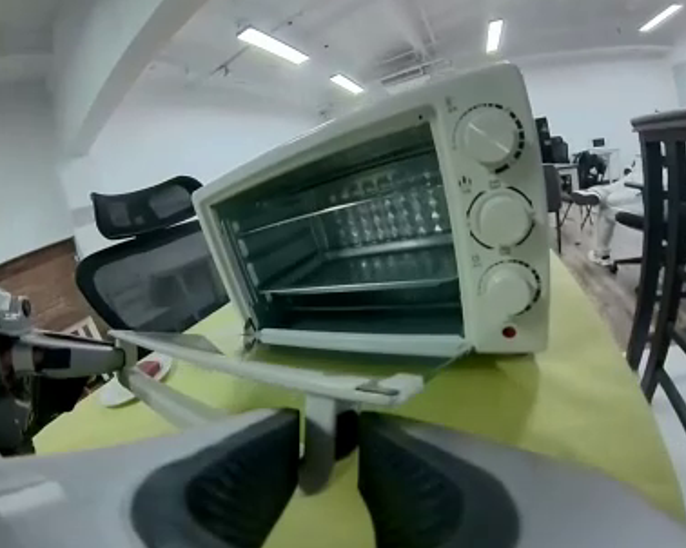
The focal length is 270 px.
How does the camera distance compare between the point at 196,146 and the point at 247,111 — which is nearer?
the point at 196,146

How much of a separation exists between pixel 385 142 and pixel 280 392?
29.4 centimetres

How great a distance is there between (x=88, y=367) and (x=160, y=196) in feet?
2.235

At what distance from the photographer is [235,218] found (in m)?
0.402

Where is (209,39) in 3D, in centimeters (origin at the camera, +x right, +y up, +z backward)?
(-149.8, 270.2, -234.5)

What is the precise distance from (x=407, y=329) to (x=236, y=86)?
4657 millimetres

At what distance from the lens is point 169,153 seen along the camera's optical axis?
9.003 ft

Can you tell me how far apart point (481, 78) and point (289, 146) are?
0.618 ft

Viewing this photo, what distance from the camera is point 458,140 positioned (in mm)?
195

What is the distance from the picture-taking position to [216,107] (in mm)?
3295

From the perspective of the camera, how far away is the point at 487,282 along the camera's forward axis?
0.228 meters

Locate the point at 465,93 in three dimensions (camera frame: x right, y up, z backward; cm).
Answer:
(9.4, 13.7, -17.7)

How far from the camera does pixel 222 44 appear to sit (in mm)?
2529

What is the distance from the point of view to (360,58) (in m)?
4.263

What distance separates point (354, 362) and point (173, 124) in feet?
12.257

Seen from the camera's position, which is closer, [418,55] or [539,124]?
[539,124]

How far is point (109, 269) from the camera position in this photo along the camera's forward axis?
0.544m

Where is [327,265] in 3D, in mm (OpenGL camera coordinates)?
(-31, 17, -556)

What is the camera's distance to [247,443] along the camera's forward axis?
0.241ft

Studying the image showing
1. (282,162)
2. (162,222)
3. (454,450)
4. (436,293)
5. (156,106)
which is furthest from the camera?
(156,106)

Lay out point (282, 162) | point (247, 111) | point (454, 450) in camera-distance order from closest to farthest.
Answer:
point (454, 450) → point (282, 162) → point (247, 111)

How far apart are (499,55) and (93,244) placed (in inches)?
272.92
